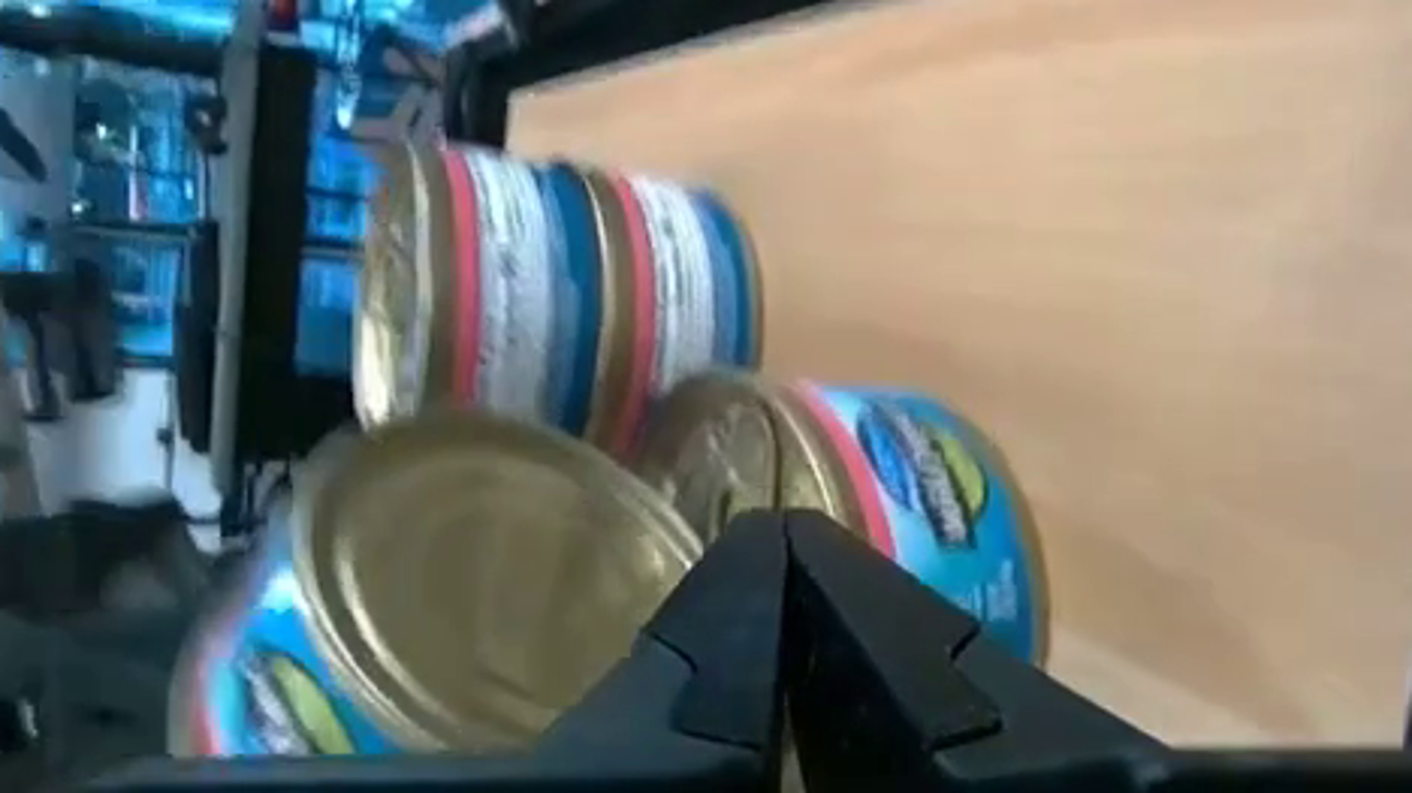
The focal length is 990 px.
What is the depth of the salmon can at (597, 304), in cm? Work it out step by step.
Actual size: about 9.8 cm
Endpoints: (364, 279), (760, 322)
Size in the image = sqrt((760 - 364)^2 + (322 - 279)^2) = 398 px
Distance = focal length * actual size / size in the image = 990 * 9.8 / 398 = 24.4 cm
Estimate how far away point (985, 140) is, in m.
0.185
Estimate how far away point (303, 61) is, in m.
0.879
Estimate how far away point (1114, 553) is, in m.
0.155
